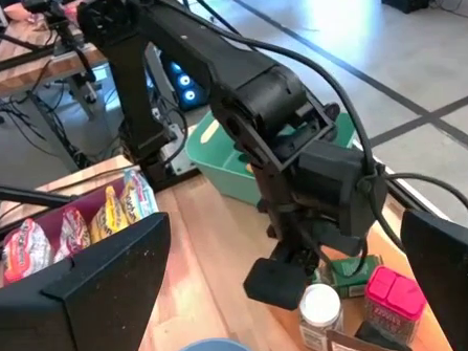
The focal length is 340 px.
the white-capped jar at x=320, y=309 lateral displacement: Right 53 millimeters.
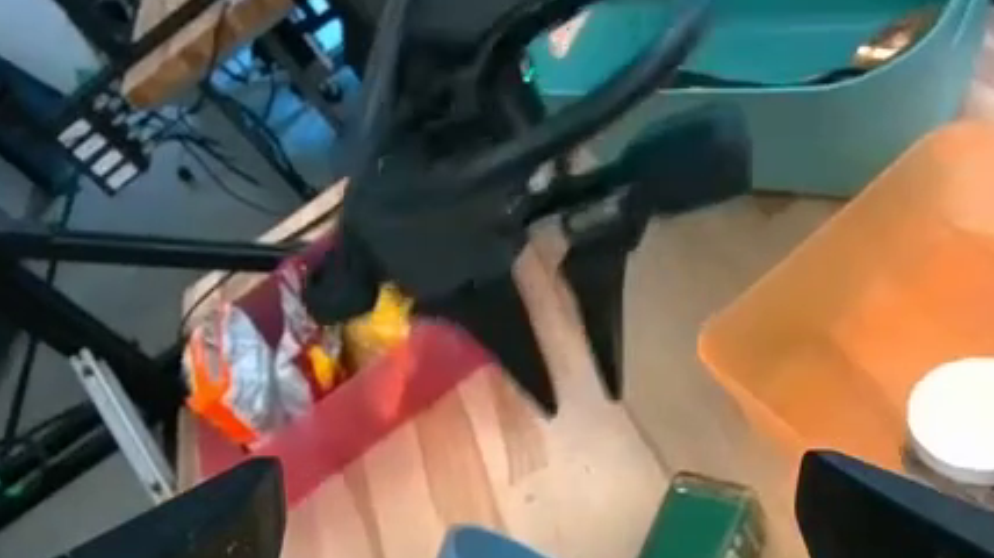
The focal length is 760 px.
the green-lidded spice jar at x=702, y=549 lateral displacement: Right 88 millimeters.
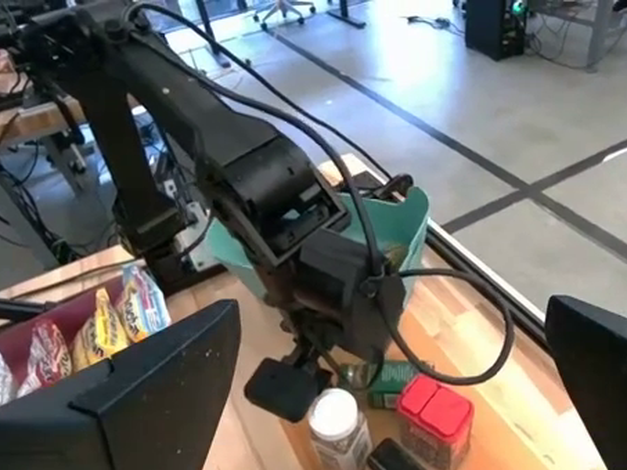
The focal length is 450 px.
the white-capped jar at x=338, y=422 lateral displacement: Left 31 millimeters.
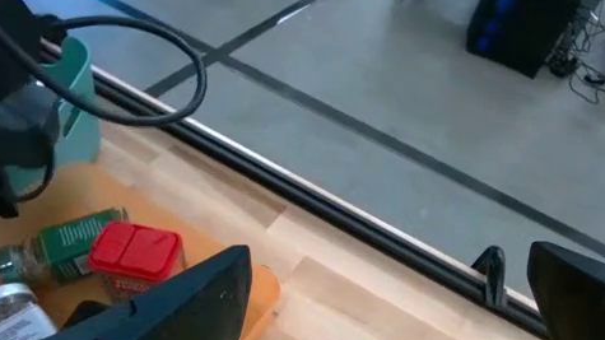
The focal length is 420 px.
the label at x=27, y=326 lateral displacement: Left 274 millimeters.
